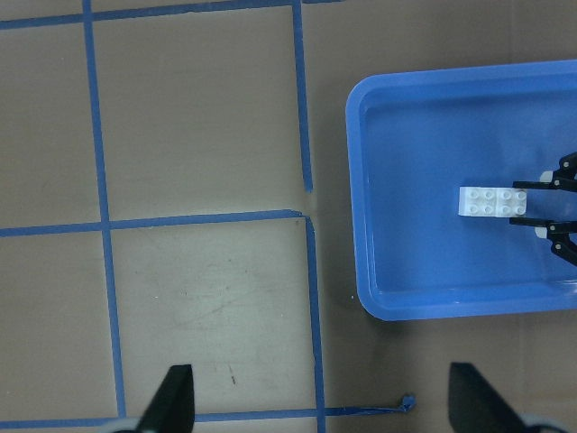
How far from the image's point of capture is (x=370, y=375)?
0.498 meters

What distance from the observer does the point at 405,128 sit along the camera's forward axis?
0.476 metres

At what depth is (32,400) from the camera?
51.4cm

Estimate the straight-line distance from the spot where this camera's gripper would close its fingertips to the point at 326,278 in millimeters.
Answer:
334

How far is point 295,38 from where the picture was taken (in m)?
0.476

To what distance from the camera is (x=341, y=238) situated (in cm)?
48.9

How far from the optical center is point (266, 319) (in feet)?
1.634

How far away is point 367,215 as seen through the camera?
1.580 ft

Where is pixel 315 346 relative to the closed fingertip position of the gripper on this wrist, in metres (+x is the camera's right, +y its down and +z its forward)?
(0.017, 0.096, 0.338)

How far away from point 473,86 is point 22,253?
1.820 ft

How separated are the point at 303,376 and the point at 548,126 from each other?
0.404 meters

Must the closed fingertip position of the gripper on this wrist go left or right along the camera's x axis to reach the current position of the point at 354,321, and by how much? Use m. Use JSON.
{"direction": "right", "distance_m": 0.063}

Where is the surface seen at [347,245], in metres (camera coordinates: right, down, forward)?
(0.066, 0.032, 0.489)

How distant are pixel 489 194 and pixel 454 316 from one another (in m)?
0.139

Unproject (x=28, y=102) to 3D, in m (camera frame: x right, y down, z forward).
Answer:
(-0.309, -0.136, 0.491)

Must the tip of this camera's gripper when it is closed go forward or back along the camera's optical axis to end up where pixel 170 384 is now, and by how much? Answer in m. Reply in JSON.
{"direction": "back", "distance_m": 0.032}

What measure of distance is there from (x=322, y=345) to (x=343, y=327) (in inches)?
1.27

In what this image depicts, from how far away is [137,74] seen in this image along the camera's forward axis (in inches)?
19.08

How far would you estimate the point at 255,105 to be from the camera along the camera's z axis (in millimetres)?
483

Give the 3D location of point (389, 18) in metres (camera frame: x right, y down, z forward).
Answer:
(0.112, -0.225, 0.471)

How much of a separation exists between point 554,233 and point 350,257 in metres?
0.212

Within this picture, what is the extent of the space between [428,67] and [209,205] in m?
0.296
